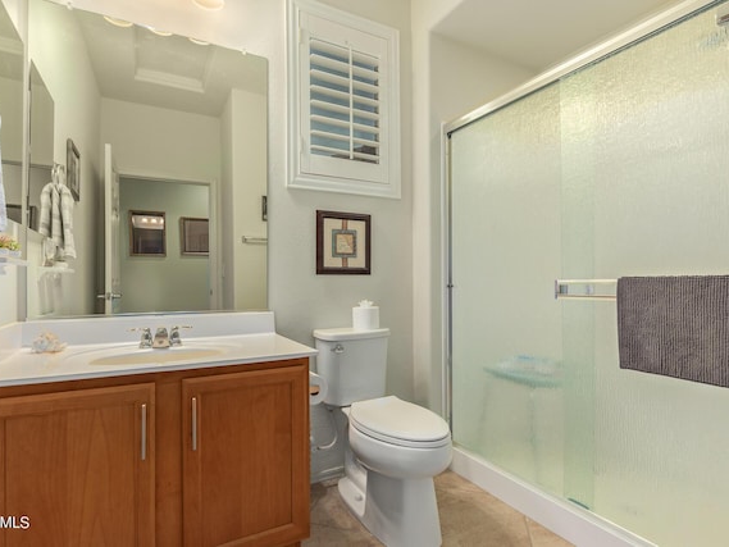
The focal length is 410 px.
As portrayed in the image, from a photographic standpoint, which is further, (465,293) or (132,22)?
(465,293)

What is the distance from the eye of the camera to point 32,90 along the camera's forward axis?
1.50 m

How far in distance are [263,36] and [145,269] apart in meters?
1.26

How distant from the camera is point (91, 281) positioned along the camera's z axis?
5.35 ft

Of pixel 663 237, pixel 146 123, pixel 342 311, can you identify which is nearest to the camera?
pixel 663 237

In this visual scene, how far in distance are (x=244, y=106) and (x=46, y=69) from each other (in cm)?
77

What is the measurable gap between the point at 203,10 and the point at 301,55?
48 centimetres

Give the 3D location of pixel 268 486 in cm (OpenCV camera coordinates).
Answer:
(-33, 73, 139)

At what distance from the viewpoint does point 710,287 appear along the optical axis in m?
1.14

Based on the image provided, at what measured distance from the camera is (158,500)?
3.98 feet

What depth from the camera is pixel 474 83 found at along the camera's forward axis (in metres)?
2.47

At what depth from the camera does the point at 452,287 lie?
2333mm

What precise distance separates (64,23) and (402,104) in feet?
5.33

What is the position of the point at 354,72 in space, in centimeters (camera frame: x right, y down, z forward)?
(-6, -108, 218)

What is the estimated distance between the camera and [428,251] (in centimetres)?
230

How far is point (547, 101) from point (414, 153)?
0.77m

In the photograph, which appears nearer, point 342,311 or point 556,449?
point 556,449

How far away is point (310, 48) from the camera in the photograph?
2063 millimetres

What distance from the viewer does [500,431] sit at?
2.05 m

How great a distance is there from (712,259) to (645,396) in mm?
533

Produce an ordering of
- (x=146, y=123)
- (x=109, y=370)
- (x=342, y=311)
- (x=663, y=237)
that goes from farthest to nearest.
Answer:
(x=342, y=311) → (x=146, y=123) → (x=663, y=237) → (x=109, y=370)

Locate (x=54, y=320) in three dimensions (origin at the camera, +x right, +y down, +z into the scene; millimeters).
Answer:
(-1196, 182, 1524)

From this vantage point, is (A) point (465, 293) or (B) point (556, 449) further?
(A) point (465, 293)
